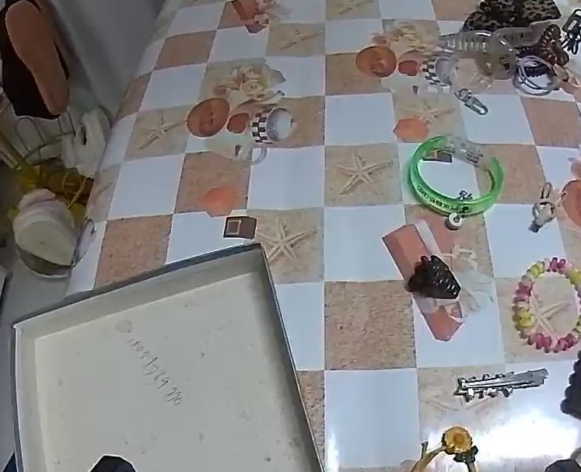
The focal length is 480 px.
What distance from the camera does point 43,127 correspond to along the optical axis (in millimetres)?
1089

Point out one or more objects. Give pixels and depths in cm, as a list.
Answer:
- tray (44, 337): 35.6 cm

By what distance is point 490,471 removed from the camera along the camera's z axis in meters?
0.265

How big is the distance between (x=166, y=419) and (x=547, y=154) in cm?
38.6

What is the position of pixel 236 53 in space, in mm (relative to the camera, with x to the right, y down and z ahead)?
(-62, -205, 506)

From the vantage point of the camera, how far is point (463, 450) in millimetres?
271

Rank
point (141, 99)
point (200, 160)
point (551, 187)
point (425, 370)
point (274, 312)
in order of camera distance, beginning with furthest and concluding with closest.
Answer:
1. point (141, 99)
2. point (200, 160)
3. point (551, 187)
4. point (274, 312)
5. point (425, 370)

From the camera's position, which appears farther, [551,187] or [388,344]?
[551,187]

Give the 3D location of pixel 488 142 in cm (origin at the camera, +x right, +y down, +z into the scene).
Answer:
(17.4, -8.9, 40.1)

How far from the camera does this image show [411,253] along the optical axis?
0.355 metres

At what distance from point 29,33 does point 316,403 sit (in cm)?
76.0

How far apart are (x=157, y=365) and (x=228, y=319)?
0.203 ft

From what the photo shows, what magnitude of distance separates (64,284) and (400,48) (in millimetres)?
939

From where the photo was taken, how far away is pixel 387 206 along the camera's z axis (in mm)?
379

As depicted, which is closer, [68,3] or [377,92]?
[377,92]

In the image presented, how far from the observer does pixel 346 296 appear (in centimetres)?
34.4

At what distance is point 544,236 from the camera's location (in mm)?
346

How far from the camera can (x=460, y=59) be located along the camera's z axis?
464 millimetres
